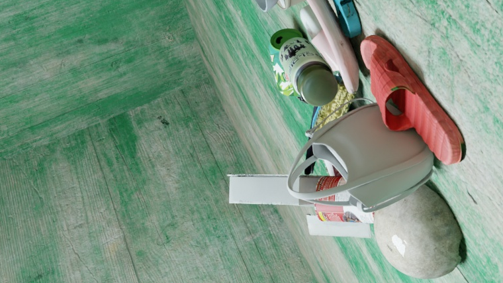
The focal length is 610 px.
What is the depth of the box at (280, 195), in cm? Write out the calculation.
Edges: (228, 201), (356, 208)
Actual size across the view ≈ 27.3 cm
Apparent size = sqrt((356 - 228)^2 + (208 - 201)^2) = 128 px
Distance = focal length * actual size / apparent size = 610 * 27.3 / 128 = 130.1 cm
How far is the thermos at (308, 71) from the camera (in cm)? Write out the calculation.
Edges: (285, 42), (330, 102)
Actual size across the view ≈ 14.0 cm
Apparent size = sqrt((330 - 285)^2 + (102 - 42)^2) = 75 px
Distance = focal length * actual size / apparent size = 610 * 14.0 / 75 = 113.9 cm
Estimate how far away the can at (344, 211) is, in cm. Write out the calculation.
Edges: (315, 213), (372, 213)
Actual size across the view ≈ 10.6 cm
Apparent size = 372 - 315 = 57 px
Distance = focal length * actual size / apparent size = 610 * 10.6 / 57 = 113.4 cm
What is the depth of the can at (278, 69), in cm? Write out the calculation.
Edges: (289, 28), (282, 94)
Actual size across the view ≈ 15.0 cm
Apparent size = sqrt((289 - 282)^2 + (94 - 28)^2) = 66 px
Distance = focal length * actual size / apparent size = 610 * 15.0 / 66 = 138.6 cm
